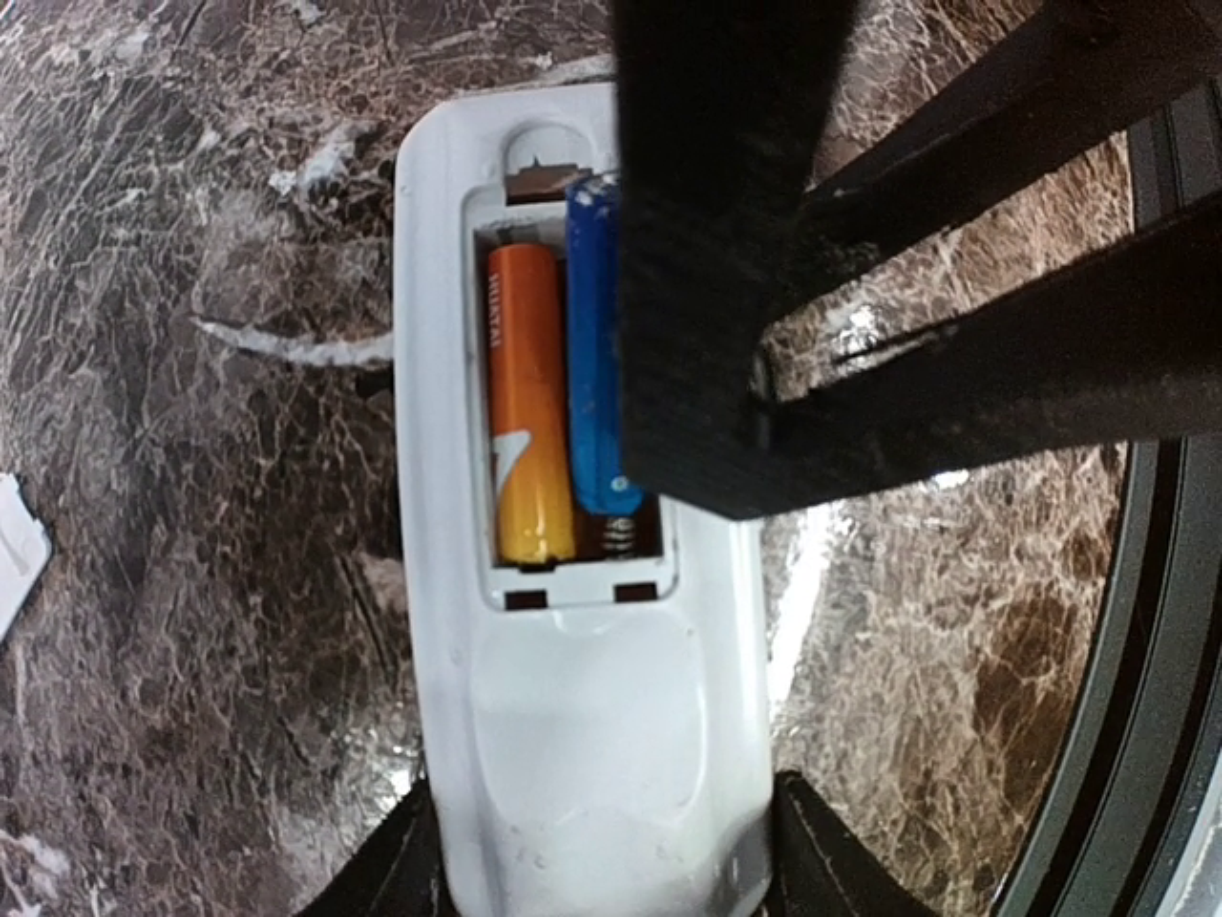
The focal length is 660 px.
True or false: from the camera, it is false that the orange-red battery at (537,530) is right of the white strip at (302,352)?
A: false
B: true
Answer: A
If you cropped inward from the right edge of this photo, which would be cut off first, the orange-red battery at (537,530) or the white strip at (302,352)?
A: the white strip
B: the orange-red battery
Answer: B
